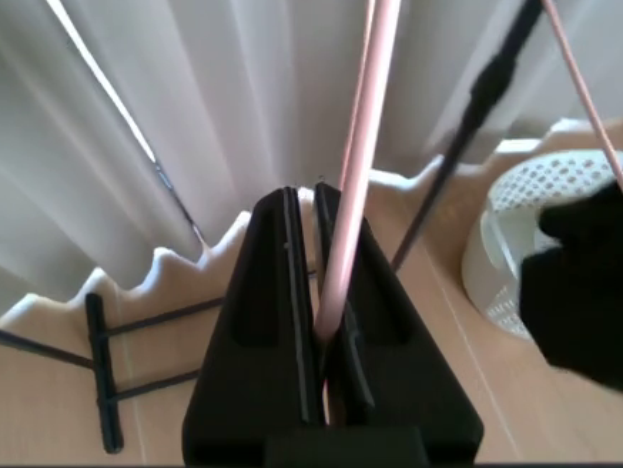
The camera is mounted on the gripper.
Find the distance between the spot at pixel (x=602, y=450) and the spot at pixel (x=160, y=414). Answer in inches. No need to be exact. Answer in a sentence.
The vector from the spot at pixel (x=602, y=450) to the spot at pixel (x=160, y=414) has a length of 39 inches.
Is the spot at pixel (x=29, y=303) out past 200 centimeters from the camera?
Nope
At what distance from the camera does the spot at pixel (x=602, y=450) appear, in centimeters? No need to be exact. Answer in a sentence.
The distance between the lens and the spot at pixel (x=602, y=450) is 107 centimeters.
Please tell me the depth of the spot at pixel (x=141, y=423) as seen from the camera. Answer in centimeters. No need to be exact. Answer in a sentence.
The z-distance from the camera to the spot at pixel (x=141, y=423) is 108 centimeters.
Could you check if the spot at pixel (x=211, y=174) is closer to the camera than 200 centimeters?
Yep
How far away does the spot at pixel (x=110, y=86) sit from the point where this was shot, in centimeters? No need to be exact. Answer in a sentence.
In this image, the depth of the spot at pixel (x=110, y=86) is roughly 61 centimeters.
